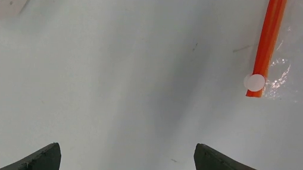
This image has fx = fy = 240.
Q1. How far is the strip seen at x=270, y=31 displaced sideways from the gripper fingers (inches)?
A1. Looks like 5.2 in to the right.

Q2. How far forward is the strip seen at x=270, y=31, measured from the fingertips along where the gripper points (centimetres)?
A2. 11.6 cm in the pointing direction.

